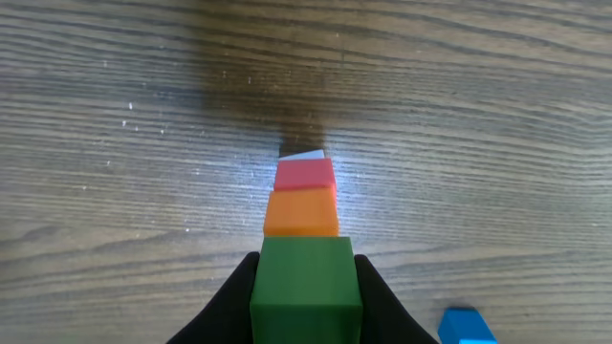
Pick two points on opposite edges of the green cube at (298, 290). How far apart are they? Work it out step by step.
Real size ≈ 2.6 cm
Edge pixels: (253, 290), (359, 290)
Size in pixels = 359 - 253 = 106 px
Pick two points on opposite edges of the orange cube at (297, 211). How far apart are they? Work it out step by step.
Real size ≈ 2.5 cm
Edge pixels: (267, 211), (336, 211)
Size in pixels = 336 - 267 = 69 px
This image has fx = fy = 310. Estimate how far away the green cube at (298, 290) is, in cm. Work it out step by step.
Distance = focal length × real size / size in pixels = 310 × 2.6 / 106 = 7.6 cm
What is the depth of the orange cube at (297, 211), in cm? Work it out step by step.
Distance = focal length × real size / size in pixels = 310 × 2.5 / 69 = 11.2 cm
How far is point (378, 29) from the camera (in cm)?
15.2
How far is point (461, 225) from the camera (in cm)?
20.0
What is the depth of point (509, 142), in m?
0.177
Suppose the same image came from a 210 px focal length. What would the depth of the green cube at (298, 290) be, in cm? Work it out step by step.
Distance = focal length × real size / size in pixels = 210 × 2.6 / 106 = 5.2 cm
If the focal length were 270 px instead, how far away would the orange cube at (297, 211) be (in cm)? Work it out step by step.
Distance = focal length × real size / size in pixels = 270 × 2.5 / 69 = 9.8 cm
